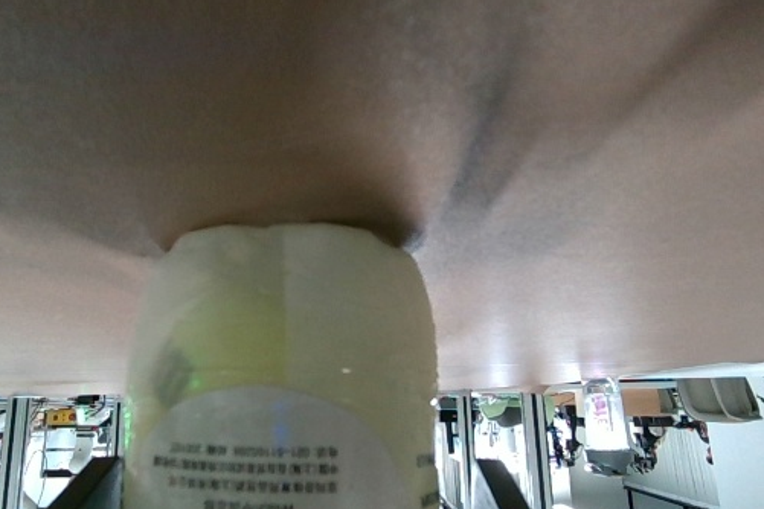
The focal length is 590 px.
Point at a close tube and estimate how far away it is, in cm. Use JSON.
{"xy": [284, 432], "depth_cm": 10.8}
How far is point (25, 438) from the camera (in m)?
1.36
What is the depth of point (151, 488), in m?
0.11
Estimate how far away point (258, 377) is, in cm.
11.0
